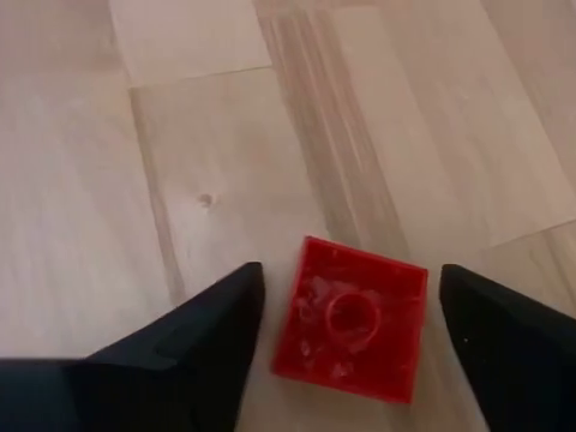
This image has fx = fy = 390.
**How far apart are the jaw tips and the small red block @ [351, 321]?
[A] 0.04 m [B] 0.02 m [C] 0.08 m**
[B]

